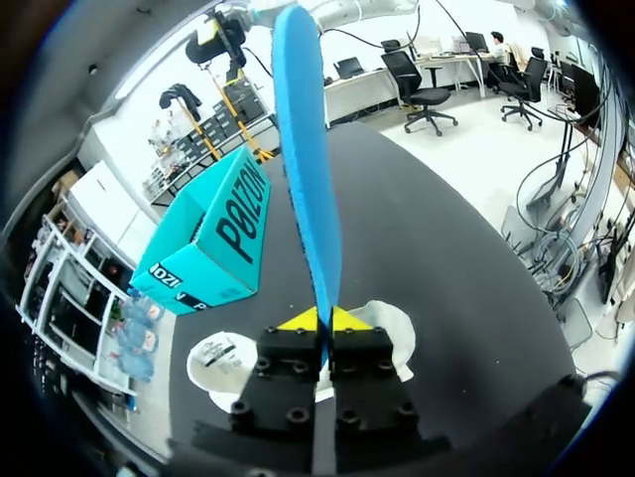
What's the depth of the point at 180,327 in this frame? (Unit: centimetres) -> I'd estimate 38.6 centimetres.
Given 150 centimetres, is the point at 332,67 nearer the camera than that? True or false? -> False.
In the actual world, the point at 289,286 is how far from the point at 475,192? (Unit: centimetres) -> They're about 147.4 centimetres apart.
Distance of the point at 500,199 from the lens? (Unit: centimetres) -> I'd say 104.5 centimetres.
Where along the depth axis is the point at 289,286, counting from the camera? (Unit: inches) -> Estimated at 13.7 inches.
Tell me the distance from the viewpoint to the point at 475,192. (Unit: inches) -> Close to 46.4 inches.
